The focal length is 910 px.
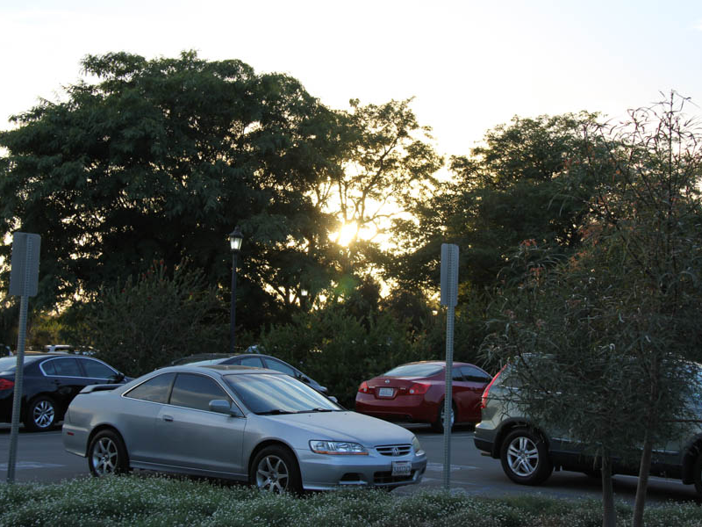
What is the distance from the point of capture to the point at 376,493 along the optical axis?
885 cm

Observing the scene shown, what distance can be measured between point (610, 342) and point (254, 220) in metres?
28.3

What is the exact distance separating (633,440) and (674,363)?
2.19 feet

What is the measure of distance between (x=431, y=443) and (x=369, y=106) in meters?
32.6

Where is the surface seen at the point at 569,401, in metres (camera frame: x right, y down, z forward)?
(1.63, 1.03, 6.80)

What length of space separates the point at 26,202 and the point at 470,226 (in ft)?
75.1

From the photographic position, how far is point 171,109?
35.4m

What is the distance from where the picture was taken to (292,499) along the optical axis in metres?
8.28

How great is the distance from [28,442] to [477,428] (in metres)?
8.42

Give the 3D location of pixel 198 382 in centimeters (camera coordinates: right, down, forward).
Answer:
(-186, 145, 1105)

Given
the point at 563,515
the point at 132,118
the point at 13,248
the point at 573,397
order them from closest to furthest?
the point at 573,397, the point at 563,515, the point at 13,248, the point at 132,118

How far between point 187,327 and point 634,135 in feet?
63.3

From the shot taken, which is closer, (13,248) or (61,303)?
(13,248)

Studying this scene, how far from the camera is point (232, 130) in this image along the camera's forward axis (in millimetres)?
37054

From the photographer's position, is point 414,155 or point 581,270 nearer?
point 581,270

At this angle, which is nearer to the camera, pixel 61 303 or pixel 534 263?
pixel 534 263

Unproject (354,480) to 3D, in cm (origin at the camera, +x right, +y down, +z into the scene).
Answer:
(3, 232, 974)

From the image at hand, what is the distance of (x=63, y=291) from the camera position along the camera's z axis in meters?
34.3

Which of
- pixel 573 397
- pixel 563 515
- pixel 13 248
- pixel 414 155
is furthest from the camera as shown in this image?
pixel 414 155

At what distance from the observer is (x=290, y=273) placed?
36404 mm

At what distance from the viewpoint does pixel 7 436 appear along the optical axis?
1746cm

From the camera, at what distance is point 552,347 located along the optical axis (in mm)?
6900

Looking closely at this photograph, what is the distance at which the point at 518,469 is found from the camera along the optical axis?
1229cm
